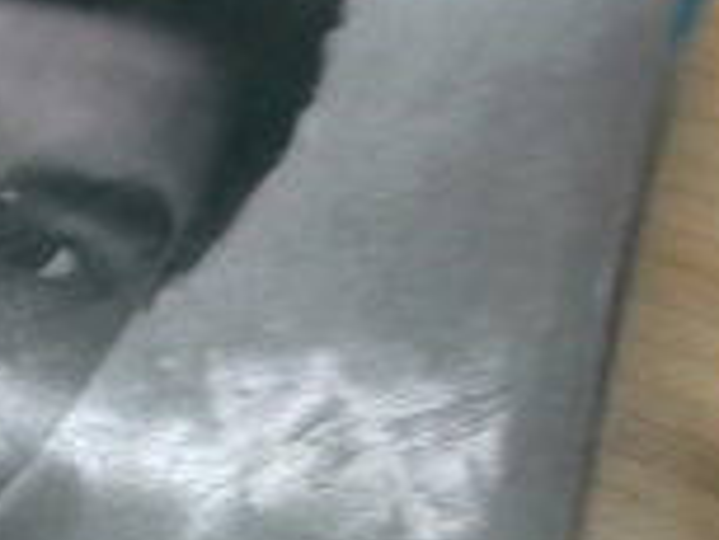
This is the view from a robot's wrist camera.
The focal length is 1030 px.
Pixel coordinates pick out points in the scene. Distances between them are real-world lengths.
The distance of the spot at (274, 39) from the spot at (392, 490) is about 6 cm.
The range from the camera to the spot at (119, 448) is 11 cm.
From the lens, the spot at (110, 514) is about 11 cm away.
